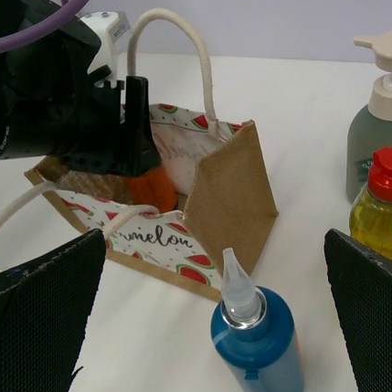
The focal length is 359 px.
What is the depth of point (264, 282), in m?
0.403
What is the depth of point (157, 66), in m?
0.831
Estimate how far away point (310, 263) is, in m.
0.406
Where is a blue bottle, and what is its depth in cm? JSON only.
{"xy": [256, 342], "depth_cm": 21.9}
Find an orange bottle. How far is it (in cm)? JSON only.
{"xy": [153, 193], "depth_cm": 46.0}
